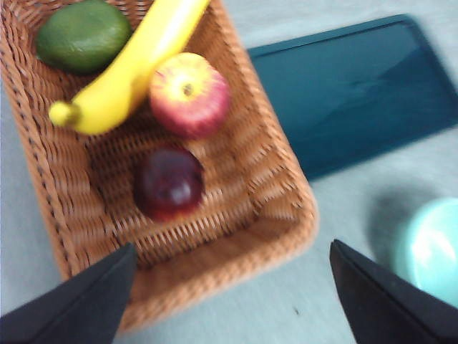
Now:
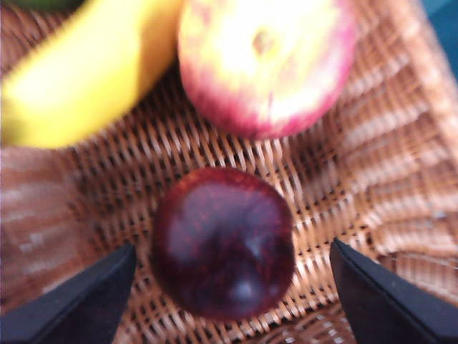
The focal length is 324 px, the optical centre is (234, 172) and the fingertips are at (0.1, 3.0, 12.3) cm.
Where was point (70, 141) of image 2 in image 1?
[95, 132]
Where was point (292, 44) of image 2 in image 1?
[199, 91]
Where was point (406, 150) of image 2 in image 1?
[259, 146]
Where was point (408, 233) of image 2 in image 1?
[267, 191]
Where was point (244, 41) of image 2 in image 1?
[179, 89]
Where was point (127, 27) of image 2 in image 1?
[125, 82]
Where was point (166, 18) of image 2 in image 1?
[143, 79]
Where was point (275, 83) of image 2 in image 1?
[193, 107]
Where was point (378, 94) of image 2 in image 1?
[246, 120]
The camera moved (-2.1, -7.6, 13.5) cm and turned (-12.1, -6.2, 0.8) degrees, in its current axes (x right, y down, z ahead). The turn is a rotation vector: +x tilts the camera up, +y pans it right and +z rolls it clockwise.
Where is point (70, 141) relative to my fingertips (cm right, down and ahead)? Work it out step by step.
Same point in image 1: (95, 132)
Lens distortion: small
Without the rotation = (95, 132) rotated by (12.1, 6.2, -0.8) degrees = (128, 64)
Shift in y = 64 - 141 = -77 px
Pixels from centre = 64 - 172 = -108 px
Depth = (focal length * move down - pixels from centre * move ahead) / shift = (324 * (-7.6) - (-108) * 13.5) / (-77) = (-2462.4 - (-1458)) / (-77) = -1004.4 / (-77) = 13.0 cm
Right of the camera = (x - centre x) * depth / focal length = (70 - 234) * 13.0 / 324 = -6.6 cm
Down from the camera = (y - centre y) * depth / focal length = (141 - 172) * 13.0 / 324 = -1.2 cm
From the fingertips = (right, down, depth) - fingertips = (-6.6, -1.2, 13.0) - (0.1, 3.0, 12.3) = (-6.7, -4.2, 0.7) cm
If I closed now, would that point be between the fingertips? no
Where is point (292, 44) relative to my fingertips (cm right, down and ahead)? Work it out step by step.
Same point in image 1: (199, 91)
Lens distortion: small
Without the rotation = (199, 91) rotated by (12.1, 6.2, -0.8) degrees = (231, 14)
Shift in x = 231 - 292 = -61 px
Pixels from centre = 231 - 234 = -3 px
Depth = (focal length * move right - pixels from centre * move ahead) / shift = (324 * (-2.1) - (-3) * 13.5) / (-61) = (-680.4 - (-40.5)) / (-61) = -639.9 / (-61) = 10.5 cm
Right of the camera = (x - centre x) * depth / focal length = (292 - 234) * 10.5 / 324 = 1.9 cm
Down from the camera = (y - centre y) * depth / focal length = (44 - 172) * 10.5 / 324 = -4.1 cm
From the fingertips = (right, down, depth) - fingertips = (1.9, -4.1, 10.5) - (0.1, 3.0, 12.3) = (1.8, -7.1, -1.8) cm
If I closed now, would that point be between the fingertips? no
